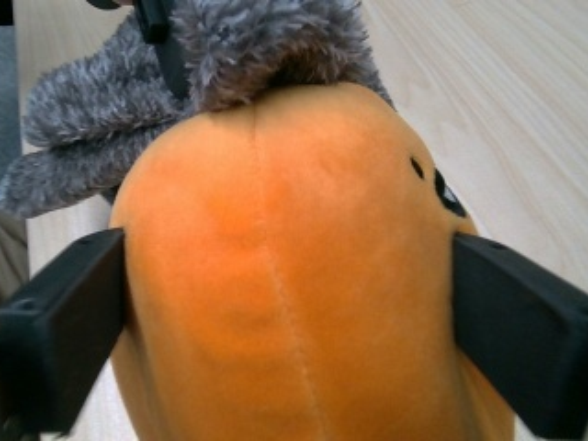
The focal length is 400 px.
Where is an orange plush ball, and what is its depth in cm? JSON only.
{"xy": [285, 344], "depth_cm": 7.3}
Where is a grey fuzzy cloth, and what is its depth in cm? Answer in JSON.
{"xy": [260, 45], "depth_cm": 9.2}
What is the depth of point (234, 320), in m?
0.074
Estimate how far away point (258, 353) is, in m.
0.073
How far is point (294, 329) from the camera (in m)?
0.073
